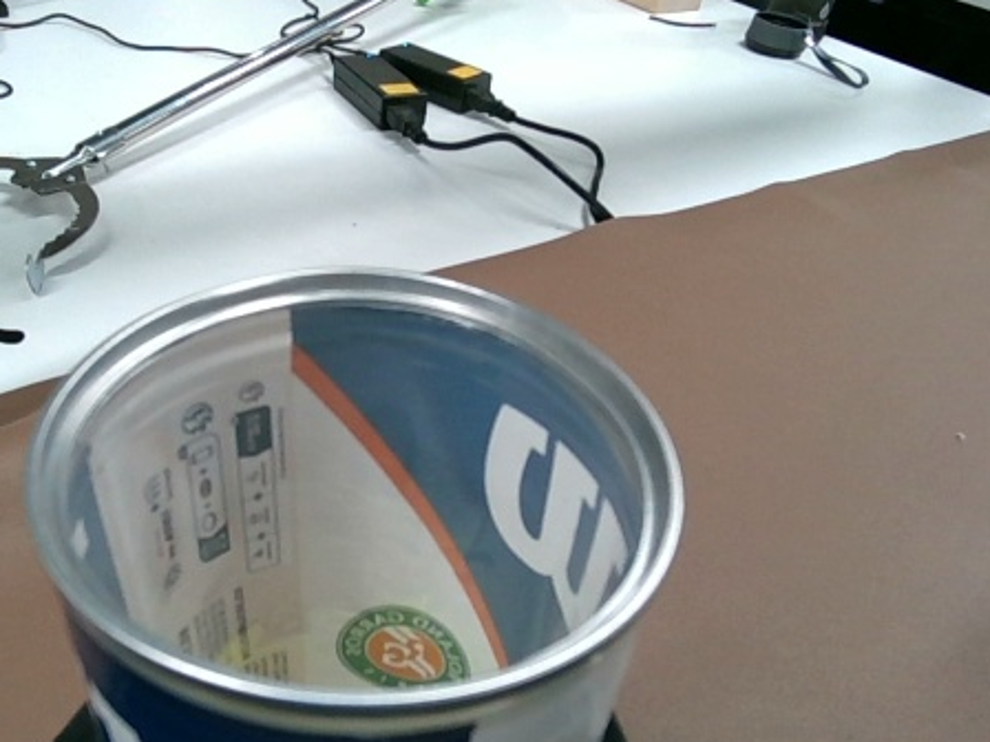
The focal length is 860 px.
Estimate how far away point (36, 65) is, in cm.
76.8
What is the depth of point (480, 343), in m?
0.136
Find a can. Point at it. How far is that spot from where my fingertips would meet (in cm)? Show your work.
Where the fingertips would meet: pixel (355, 732), depth ~ 16.4 cm
Can: pixel (354, 515), depth ~ 15.5 cm
Forward = object depth - fingertip depth = 15.5 - 16.4 = -0.9 cm
Right of the fingertips ~ 0.1 cm
Down from the fingertips ~ -4.3 cm
Total distance = sqrt(forward**2 + right**2 + down**2) = sqrt((-0.9)**2 + 0.1**2 + (-4.3)**2) = 4.4 cm
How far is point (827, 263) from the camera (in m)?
0.606
